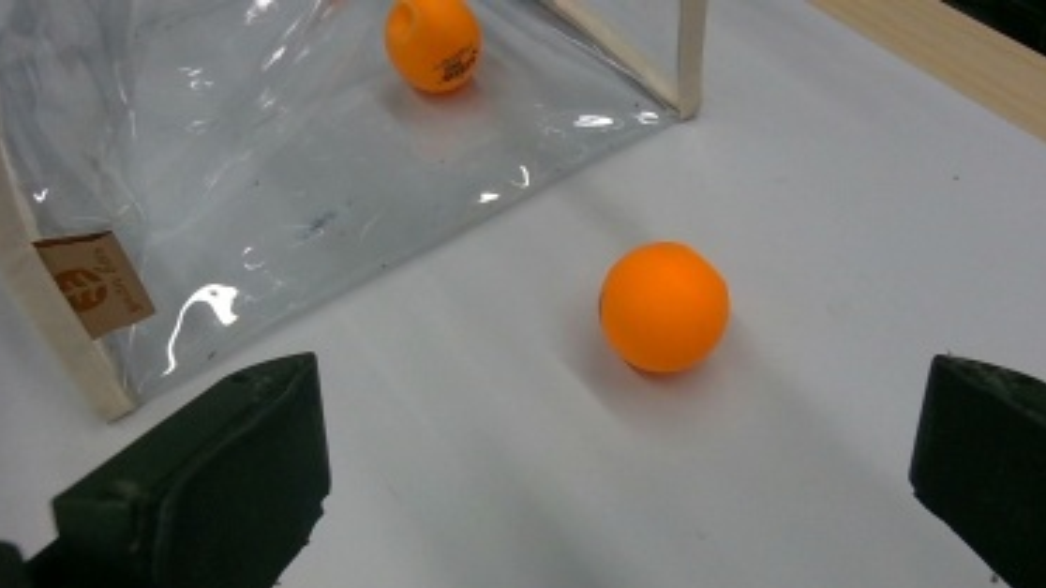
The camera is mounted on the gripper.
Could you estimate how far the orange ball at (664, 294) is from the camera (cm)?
17.4 centimetres

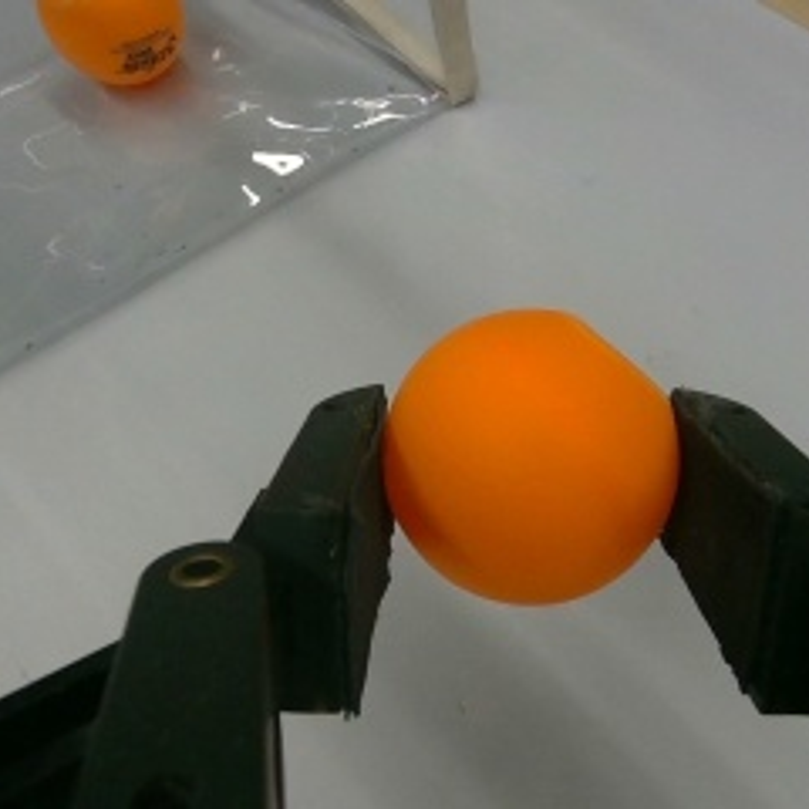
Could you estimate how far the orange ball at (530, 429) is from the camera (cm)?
7.4 centimetres

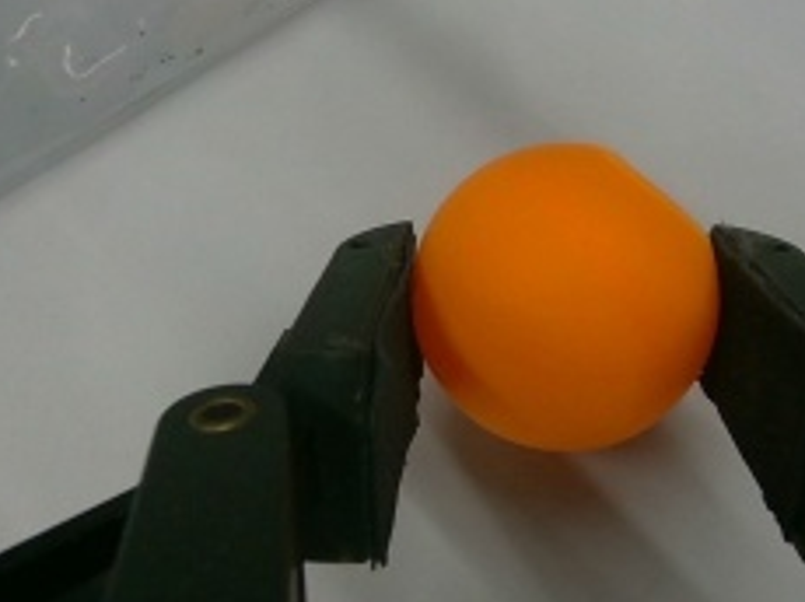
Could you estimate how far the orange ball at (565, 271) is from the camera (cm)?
7.4 centimetres

